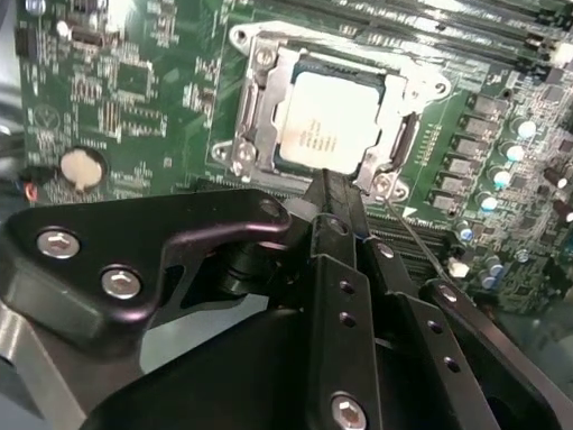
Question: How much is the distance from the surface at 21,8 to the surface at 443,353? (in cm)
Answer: 21.8 cm

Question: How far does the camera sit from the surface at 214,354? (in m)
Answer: 0.071 m

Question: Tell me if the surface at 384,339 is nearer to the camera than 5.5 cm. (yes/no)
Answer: no

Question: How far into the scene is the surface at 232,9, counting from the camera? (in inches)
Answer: 7.6 in

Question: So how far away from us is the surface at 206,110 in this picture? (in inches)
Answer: 8.5 in

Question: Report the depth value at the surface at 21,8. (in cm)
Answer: 19.6 cm

